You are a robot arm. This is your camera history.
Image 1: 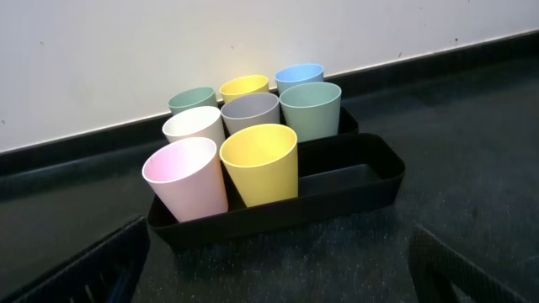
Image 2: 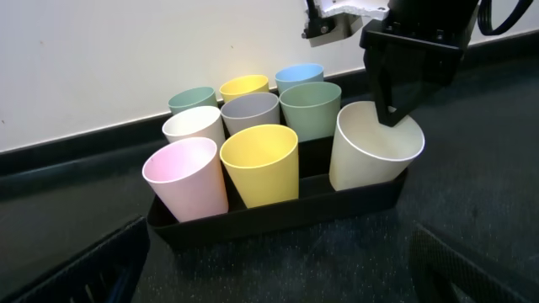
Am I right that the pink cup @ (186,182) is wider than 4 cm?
yes
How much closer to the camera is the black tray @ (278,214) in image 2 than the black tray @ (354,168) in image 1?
7.3 cm
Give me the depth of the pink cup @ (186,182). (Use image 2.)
24.8 cm
